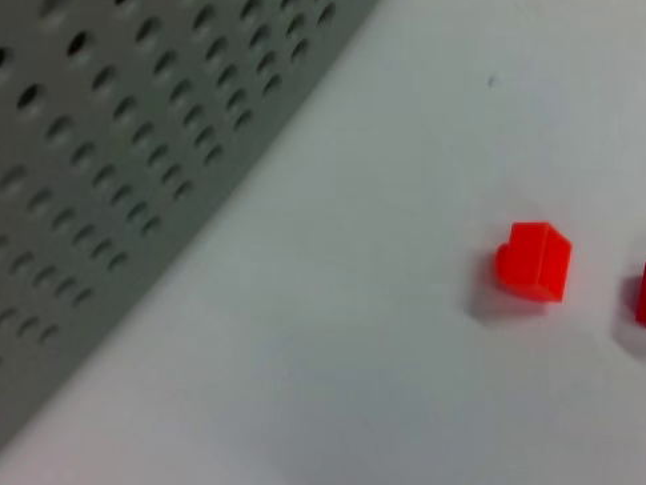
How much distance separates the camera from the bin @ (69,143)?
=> 12.6 cm from the camera.
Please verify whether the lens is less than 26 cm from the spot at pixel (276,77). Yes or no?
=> Yes.
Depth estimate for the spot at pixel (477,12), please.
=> About 22.6 cm.
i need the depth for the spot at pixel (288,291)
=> Roughly 20.9 cm from the viewpoint.
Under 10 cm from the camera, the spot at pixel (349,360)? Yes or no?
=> No.
